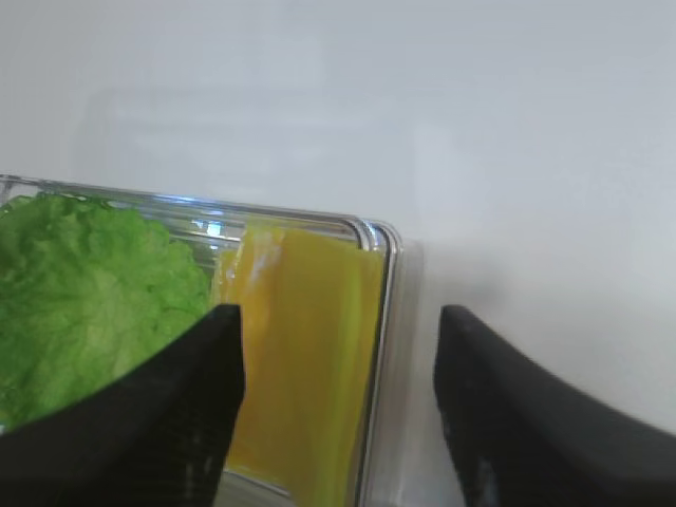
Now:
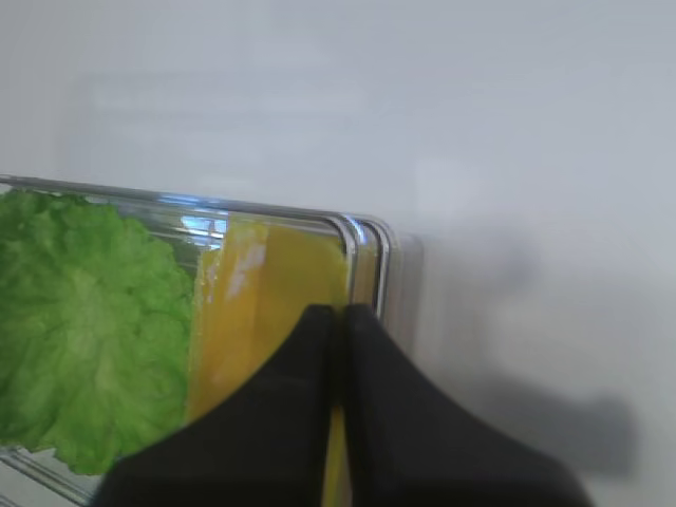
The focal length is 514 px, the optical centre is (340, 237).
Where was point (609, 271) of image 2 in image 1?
[590, 276]
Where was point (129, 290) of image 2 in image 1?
[149, 289]
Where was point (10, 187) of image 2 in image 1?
[38, 190]
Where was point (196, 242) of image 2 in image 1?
[213, 244]
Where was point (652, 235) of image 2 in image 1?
[628, 243]
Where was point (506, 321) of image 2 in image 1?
[498, 320]
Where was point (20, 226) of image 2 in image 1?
[48, 227]
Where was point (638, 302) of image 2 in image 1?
[615, 303]
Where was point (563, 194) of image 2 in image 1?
[550, 207]
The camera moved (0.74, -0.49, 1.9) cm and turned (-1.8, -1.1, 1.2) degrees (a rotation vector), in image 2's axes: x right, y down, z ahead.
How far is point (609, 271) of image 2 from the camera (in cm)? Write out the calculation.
Same point in image 1: (590, 276)
Lens distortion: small
Without the rotation = (590, 276) rotated by (1.8, 1.1, -1.2) degrees = (602, 255)
Shift in y = 255 - 271 = -16 px
Pixels from centre = 255 - 237 = 18 px
Depth = (focal length * move down - pixels from centre * move ahead) / shift = (514 * (-0.49) - 18 * 1.9) / (-16) = (-251.86 - 34.2) / (-16) = -286.06 / (-16) = 17.9 cm
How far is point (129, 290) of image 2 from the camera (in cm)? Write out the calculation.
Same point in image 1: (149, 289)
Lens distortion: small
Without the rotation = (149, 289) rotated by (1.8, 1.1, -1.2) degrees = (162, 276)
Shift in x = 162 - 129 = 33 px
Pixels from centre = 162 - 340 = -178 px
Depth = (focal length * move right - pixels from centre * move ahead) / shift = (514 * 0.74 - (-178) * 1.9) / 33 = (380.36 - (-338.2)) / 33 = 718.56 / 33 = 21.8 cm
